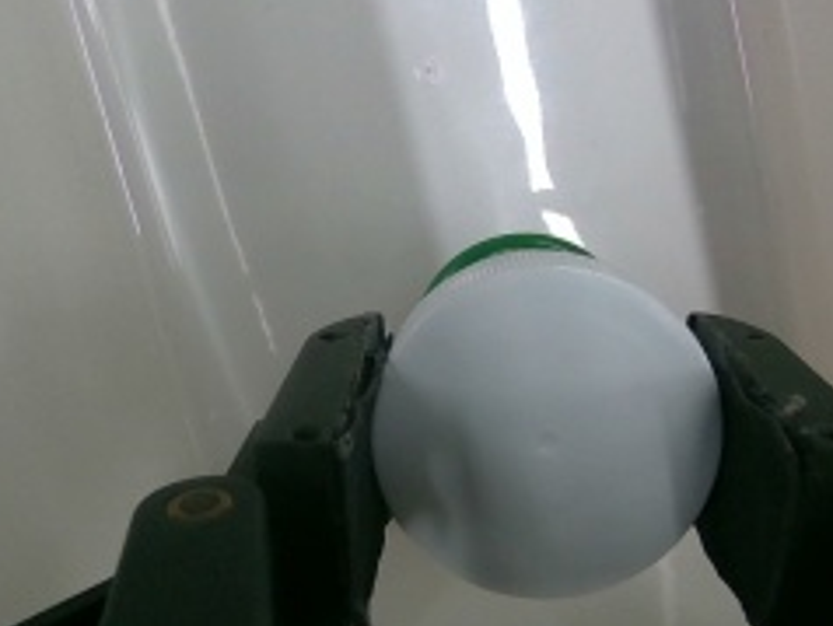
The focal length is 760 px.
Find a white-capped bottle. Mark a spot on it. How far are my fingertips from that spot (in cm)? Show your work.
Where the fingertips would meet: pixel (534, 379), depth ≈ 11.2 cm
White-capped bottle: pixel (540, 442), depth ≈ 8.5 cm
Ahead = object depth − fingertip depth = 8.5 − 11.2 = -2.7 cm
Right of the fingertips ≈ -0.1 cm
Down from the fingertips ≈ 0.5 cm
Total distance = √(ahead² + right² + down²) = √((-2.7)² + (-0.1)² + 0.5²) = 2.7 cm
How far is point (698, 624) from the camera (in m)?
0.204
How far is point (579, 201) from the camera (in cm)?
18.5
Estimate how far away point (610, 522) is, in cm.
8.6
